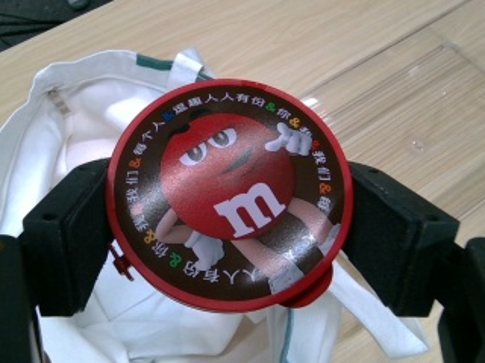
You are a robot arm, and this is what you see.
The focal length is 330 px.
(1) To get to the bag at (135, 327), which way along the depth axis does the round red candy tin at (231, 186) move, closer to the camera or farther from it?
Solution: farther
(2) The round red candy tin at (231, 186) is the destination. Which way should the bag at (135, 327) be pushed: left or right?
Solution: right
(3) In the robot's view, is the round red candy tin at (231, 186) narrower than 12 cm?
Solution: Yes.
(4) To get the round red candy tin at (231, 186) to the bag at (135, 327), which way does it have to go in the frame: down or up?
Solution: down
